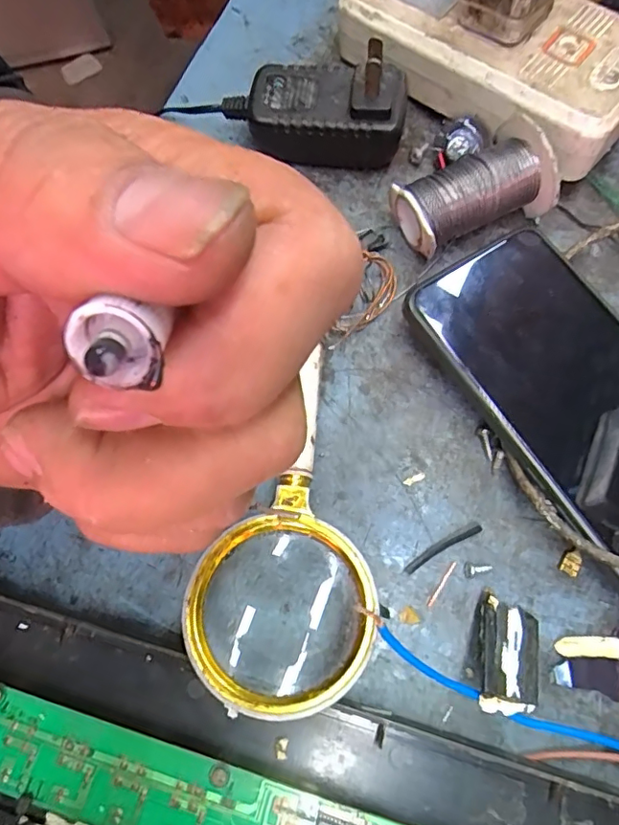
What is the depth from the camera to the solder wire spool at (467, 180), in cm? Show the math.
Edges: (401, 235), (552, 149)
True span across the view ≈ 7.8 cm
Apparent span = √((552 - 401)² + (235 - 149)²) = 174 px
Focal length ≈ 540 px
Depth = focal length · true span / apparent span = 540 · 7.8 / 174 = 24.2 cm
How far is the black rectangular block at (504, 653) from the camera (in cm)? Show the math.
Edges: (507, 603), (506, 717)
True span across the view ≈ 4.1 cm
Apparent span = √((507 - 506)² + (717 - 603)²) = 114 px
Depth = focal length · true span / apparent span = 540 · 4.1 / 114 = 19.4 cm
